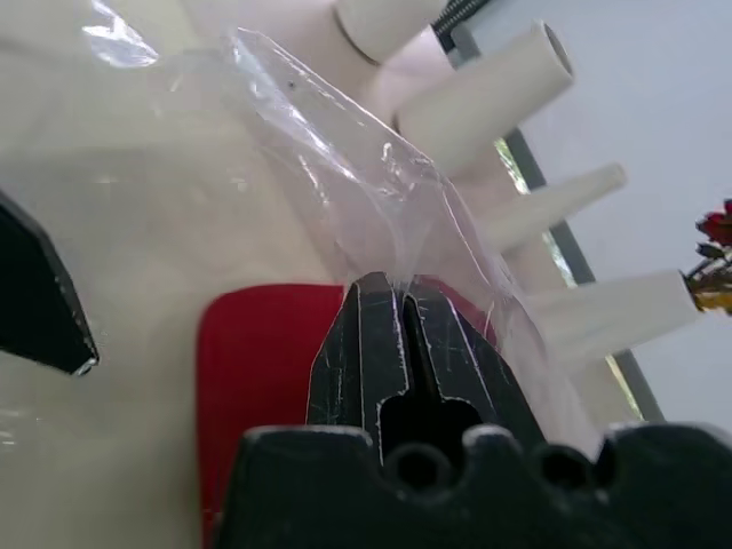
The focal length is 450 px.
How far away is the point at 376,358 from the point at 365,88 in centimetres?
32.1

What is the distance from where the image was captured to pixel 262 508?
51 millimetres

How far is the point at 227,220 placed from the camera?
21.4cm

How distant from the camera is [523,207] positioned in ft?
1.221

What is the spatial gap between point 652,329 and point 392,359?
0.939 ft

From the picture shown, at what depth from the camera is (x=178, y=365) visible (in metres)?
0.174

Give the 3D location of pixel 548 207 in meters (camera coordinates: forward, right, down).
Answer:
(0.361, 0.152, -0.053)

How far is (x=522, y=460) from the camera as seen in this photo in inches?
2.17

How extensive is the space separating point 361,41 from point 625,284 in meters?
0.260

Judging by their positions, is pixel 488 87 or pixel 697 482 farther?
pixel 488 87

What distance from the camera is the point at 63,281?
10.3 centimetres

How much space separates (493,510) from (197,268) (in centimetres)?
17.2

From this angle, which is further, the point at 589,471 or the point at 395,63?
the point at 395,63

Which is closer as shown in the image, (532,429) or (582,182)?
(532,429)

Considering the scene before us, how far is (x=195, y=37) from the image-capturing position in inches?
9.06

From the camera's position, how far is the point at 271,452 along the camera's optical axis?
57 mm

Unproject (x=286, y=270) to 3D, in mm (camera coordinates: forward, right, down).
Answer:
(227, -37, -1)
